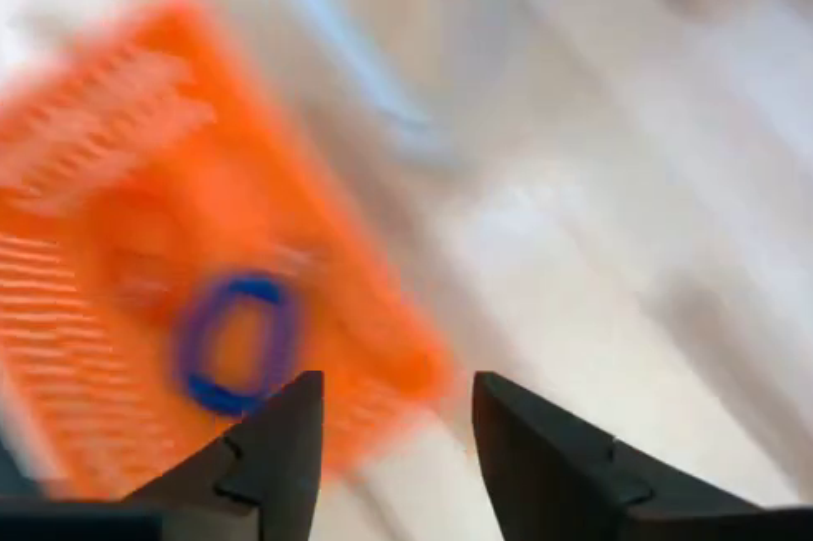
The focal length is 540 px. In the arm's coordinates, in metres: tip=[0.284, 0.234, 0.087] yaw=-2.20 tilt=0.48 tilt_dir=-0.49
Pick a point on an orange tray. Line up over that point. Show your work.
Orange tray: pixel (128, 184)
Spot straight below the gripper: (395, 382)
Error right in the image ≈ -0.106 m
Error up in the image ≈ 0.076 m
Image right, in the arm's axes = (cos(yaw), sin(yaw)) = (cos(-2.20), sin(-2.20)) = (-0.589, -0.808)
Image up, in the arm's axes = (-sin(yaw), cos(yaw)) = (0.808, -0.589)
Move = error right × image right + error up × image up = -0.106 × (-0.589, -0.808) + 0.076 × (0.808, -0.589) = (0.124, 0.041) m
Target = tip + move = (0.284, 0.234) + (0.124, 0.041) = (0.408, 0.275) m
Length of the move = √(0.124² + 0.041²) = 0.131 m
Lined up before the move (within 0.02 m)? 0.131 ≥ 0.02, so no
